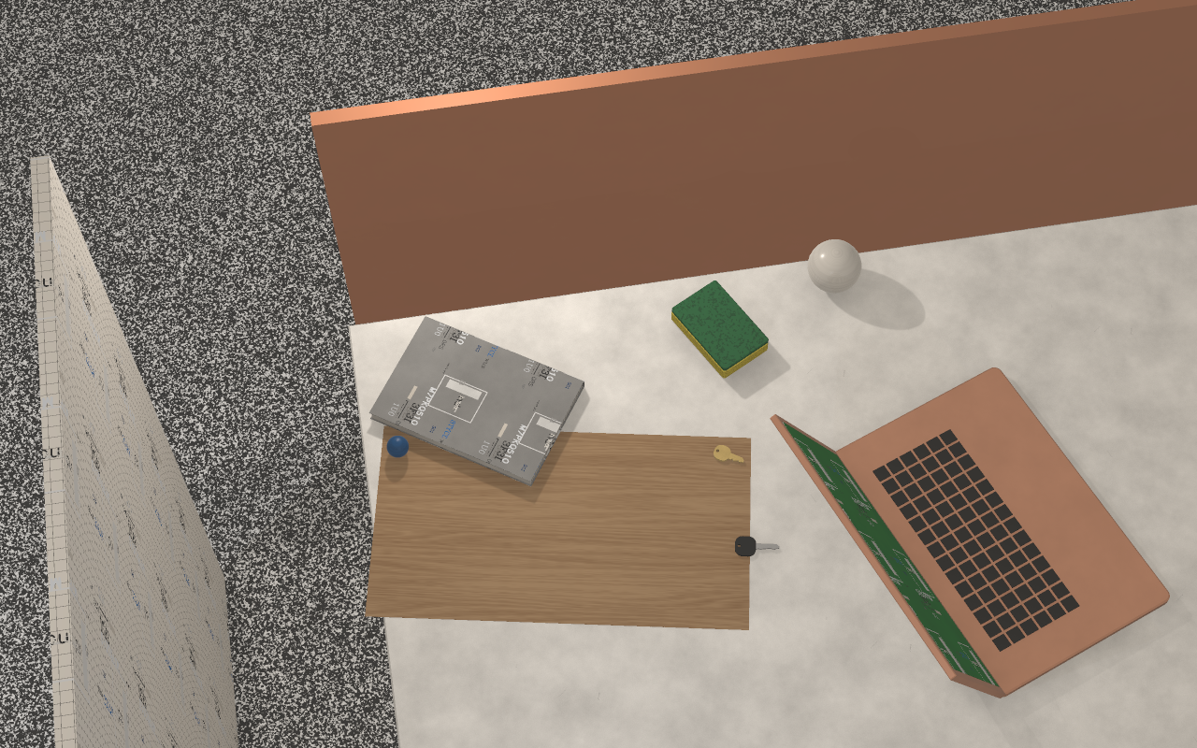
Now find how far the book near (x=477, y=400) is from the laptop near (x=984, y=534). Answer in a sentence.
The laptop near (x=984, y=534) and the book near (x=477, y=400) are 62 centimetres apart.
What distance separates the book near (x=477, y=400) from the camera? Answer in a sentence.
From where the picture was taken, the book near (x=477, y=400) is about 263 centimetres away.
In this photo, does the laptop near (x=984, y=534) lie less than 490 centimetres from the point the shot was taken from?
yes
